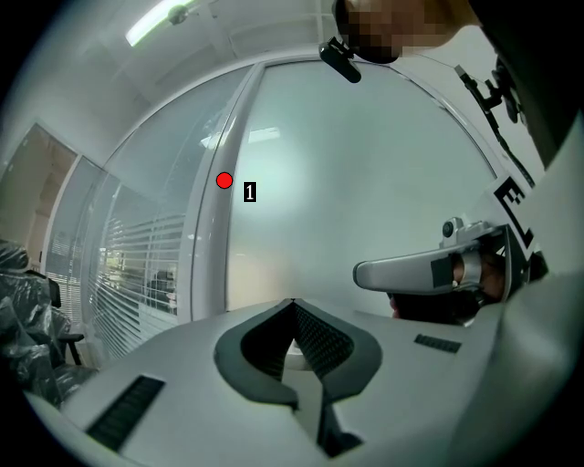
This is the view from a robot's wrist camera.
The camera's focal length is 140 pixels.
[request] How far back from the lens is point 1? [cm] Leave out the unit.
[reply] 24.0
